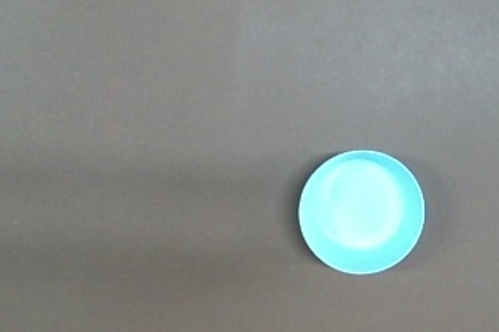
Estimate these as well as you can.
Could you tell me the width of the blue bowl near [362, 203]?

Around 0.123m, I'd say.

